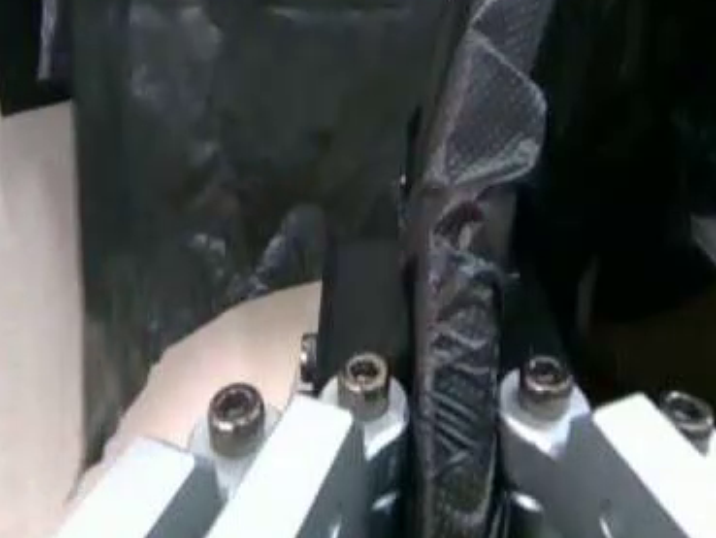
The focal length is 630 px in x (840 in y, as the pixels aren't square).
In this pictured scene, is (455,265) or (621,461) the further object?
(455,265)

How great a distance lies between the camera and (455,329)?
0.314ft

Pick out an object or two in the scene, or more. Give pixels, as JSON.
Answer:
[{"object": "garbage bag", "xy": [618, 45]}]

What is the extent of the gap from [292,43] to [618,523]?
311 mm

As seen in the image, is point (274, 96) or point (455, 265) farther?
point (274, 96)

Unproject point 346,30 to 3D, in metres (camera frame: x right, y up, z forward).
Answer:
(-0.007, 0.109, 0.376)

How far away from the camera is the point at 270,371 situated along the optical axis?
1.367 feet

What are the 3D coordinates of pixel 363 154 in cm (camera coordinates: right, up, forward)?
(0.3, 5.5, 40.2)

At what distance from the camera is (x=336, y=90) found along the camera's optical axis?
0.381 m

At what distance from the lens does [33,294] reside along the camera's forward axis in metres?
0.309

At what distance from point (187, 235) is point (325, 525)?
254 millimetres

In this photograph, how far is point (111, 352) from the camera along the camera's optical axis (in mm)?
266

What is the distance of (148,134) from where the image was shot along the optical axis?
0.923 feet

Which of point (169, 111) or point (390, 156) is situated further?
point (390, 156)

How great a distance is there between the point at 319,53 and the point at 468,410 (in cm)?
29.9

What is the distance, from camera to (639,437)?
0.076 metres

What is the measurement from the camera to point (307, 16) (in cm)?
35.9

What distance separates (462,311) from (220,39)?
10.24 inches
